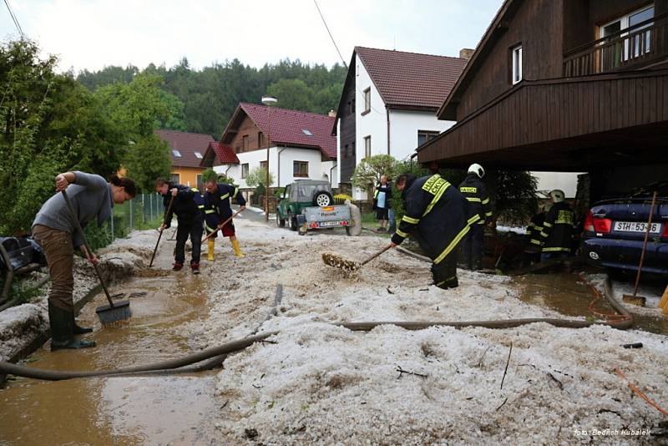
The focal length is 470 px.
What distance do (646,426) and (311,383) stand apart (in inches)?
72.5

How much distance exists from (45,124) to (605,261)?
10.9 meters

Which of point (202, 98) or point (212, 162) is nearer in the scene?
point (212, 162)

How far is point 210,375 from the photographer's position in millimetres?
3553

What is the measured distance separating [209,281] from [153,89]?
2121cm

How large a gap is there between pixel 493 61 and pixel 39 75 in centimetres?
1242

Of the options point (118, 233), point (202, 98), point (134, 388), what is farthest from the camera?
point (202, 98)

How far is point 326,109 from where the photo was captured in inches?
2539

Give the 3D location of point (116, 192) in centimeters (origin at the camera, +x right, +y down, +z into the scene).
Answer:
(-234, -33, 510)

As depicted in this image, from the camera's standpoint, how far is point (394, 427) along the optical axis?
242cm

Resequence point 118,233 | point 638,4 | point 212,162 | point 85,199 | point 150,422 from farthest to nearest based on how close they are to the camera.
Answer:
point 212,162
point 118,233
point 638,4
point 85,199
point 150,422

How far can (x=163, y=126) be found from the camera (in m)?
66.1

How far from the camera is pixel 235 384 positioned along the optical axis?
323cm

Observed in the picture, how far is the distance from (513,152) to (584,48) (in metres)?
4.42

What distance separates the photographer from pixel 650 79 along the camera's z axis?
231 inches

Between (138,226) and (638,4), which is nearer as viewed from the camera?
(638,4)

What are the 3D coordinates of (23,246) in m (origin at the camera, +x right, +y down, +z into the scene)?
(-3.94, 0.30, 6.02)

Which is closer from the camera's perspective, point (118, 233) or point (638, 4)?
point (638, 4)

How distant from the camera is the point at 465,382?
9.53 feet

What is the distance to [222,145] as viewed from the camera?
4369cm

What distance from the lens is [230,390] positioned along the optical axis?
3.18 meters

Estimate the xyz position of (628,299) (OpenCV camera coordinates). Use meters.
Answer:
(3.56, 0.93, 5.75)

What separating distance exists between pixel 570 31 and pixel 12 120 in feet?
40.2
